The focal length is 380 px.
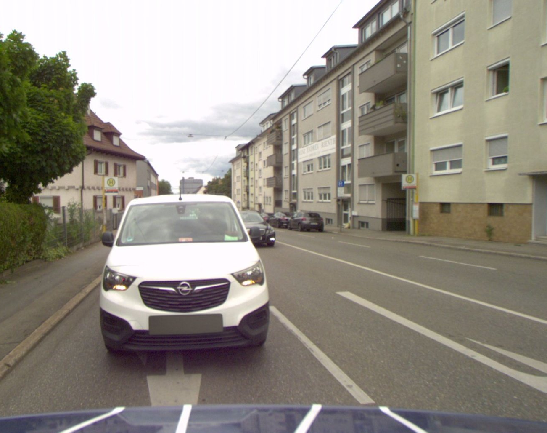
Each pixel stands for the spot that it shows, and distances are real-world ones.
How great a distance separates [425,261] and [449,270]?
1603 millimetres

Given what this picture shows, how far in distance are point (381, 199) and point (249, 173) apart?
43.0 meters

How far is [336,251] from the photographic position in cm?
1514

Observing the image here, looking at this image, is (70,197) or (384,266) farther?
(70,197)

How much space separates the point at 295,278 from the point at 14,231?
6515mm

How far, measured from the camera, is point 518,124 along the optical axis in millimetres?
16913

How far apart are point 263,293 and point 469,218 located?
57.9ft

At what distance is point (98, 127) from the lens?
28764 millimetres

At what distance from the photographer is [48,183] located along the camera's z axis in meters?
9.07

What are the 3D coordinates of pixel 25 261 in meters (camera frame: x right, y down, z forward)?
(-6.17, 1.13, 8.39)

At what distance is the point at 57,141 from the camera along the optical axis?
8509mm

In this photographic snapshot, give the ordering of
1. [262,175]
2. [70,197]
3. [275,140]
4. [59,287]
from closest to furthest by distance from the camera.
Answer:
[59,287], [70,197], [275,140], [262,175]

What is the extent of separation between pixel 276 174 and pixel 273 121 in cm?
845

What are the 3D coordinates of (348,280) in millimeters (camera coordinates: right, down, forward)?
(1506, 1415, 9056)

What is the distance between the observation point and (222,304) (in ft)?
11.6

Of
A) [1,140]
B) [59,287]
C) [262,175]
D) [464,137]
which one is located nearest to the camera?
[1,140]

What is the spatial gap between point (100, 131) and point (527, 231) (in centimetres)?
2770

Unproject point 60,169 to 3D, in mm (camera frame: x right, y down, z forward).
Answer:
(-5649, -1247, 9112)

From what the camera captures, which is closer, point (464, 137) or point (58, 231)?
point (58, 231)

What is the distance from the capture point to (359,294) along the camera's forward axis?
766cm

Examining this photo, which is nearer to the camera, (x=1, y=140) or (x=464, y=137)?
(x=1, y=140)

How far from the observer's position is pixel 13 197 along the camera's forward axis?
8.99 m

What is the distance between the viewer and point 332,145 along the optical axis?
33.8m
